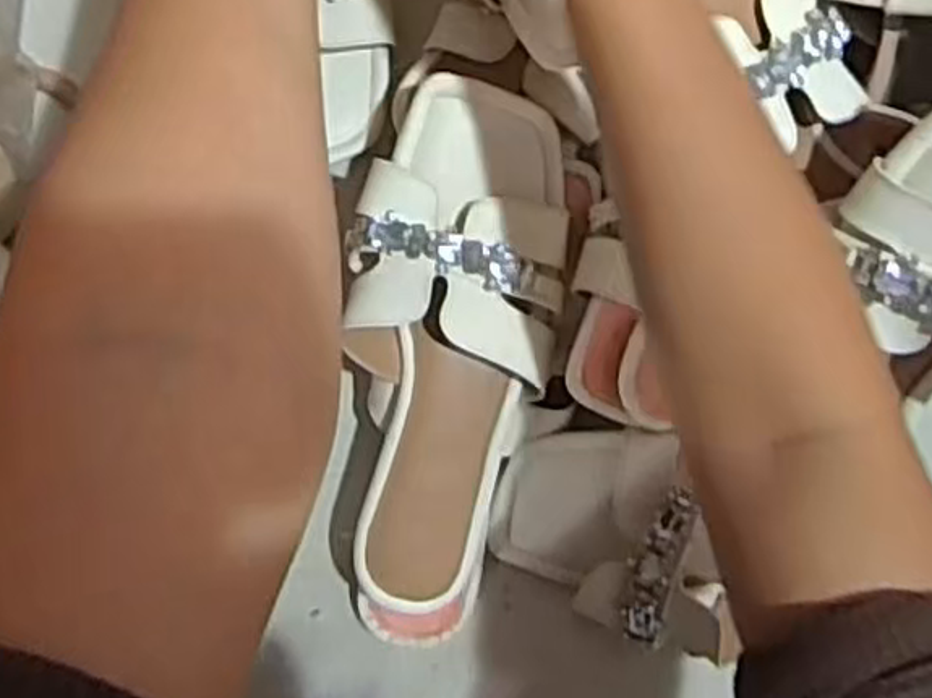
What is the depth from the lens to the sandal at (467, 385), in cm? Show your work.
Opposite edges: (471, 78), (424, 642)
Actual span across the line of sight ≈ 25.7 cm
Span in the image = √((471 − 424)² + (642 − 78)²) = 566 px
Focal length ≈ 1080 px
Depth = focal length × actual span ÷ span in the image = 1080 × 25.7 ÷ 566 = 49.0 cm
